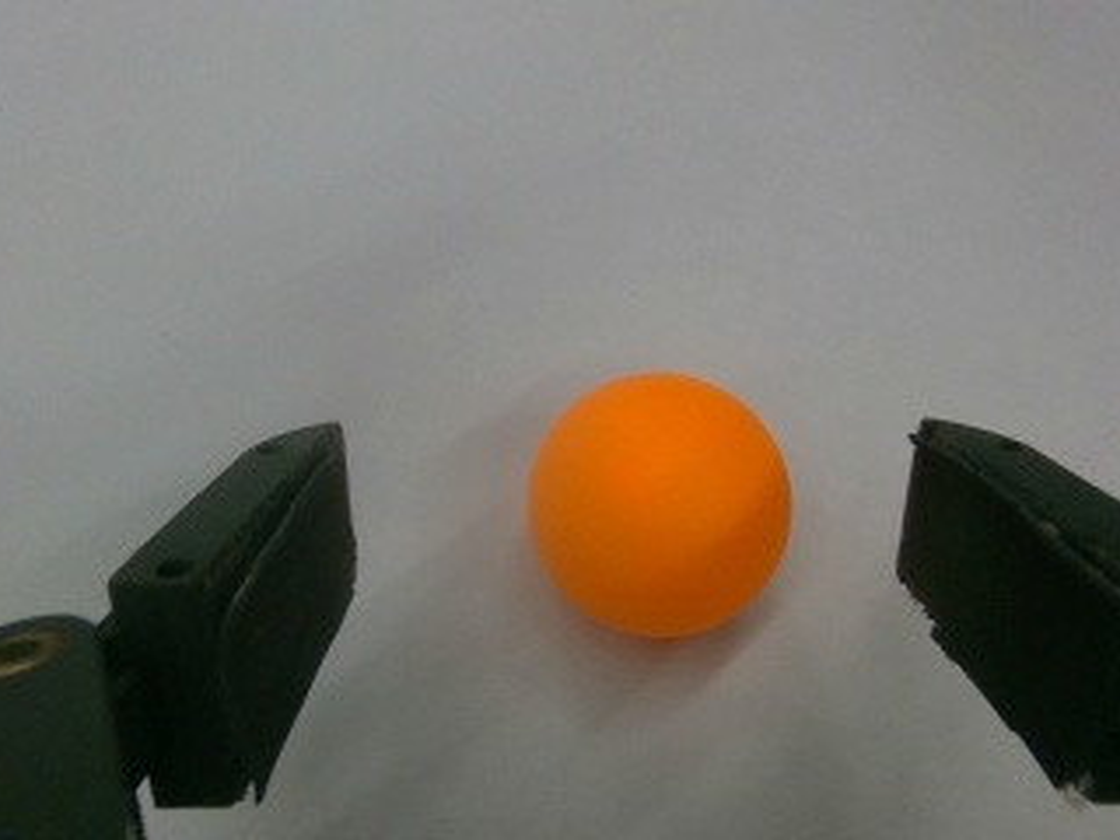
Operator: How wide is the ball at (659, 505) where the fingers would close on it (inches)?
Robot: 1.5 inches
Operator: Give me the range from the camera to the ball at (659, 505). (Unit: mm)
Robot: 101 millimetres
